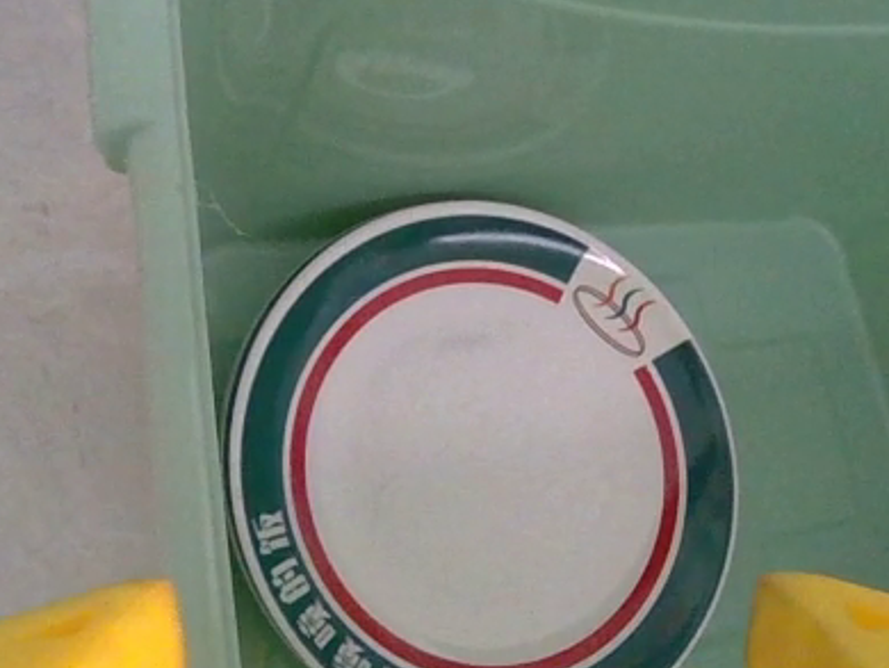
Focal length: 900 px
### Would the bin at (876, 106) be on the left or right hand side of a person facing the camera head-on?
left

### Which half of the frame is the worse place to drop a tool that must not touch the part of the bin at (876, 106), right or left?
right

